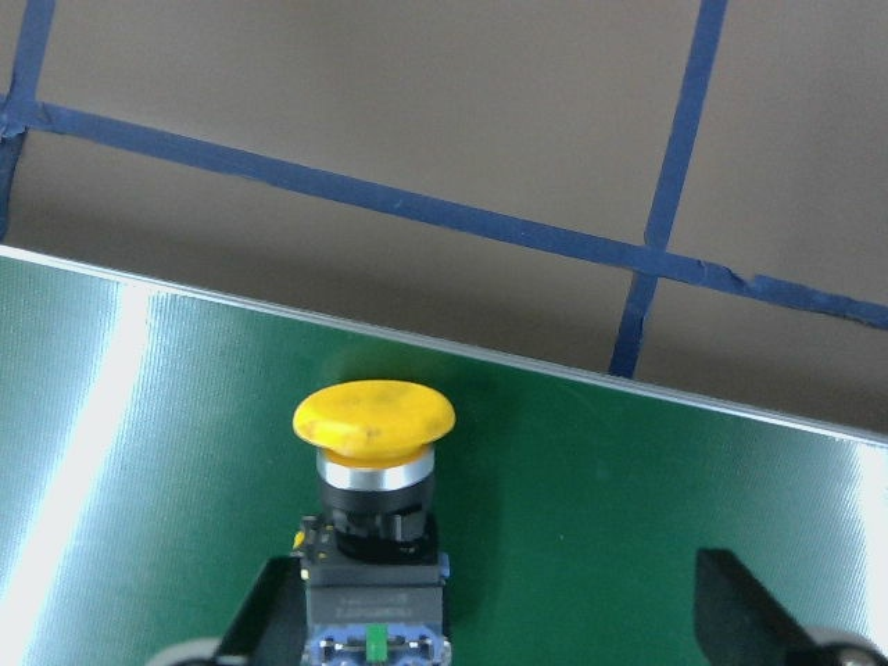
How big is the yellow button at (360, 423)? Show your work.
Actual size ≈ 4.2 cm
Opposite edges: (293, 423), (454, 423)
Size in pixels = 454 - 293 = 161 px
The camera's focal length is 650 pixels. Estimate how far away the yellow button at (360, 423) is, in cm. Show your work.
Depth = focal length · actual size / size in pixels = 650 · 4.2 / 161 = 17.0 cm
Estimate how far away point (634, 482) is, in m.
0.186
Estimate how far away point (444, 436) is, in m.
0.183
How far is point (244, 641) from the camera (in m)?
0.111
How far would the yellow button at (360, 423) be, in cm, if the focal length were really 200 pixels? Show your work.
Depth = focal length · actual size / size in pixels = 200 · 4.2 / 161 = 5.2 cm
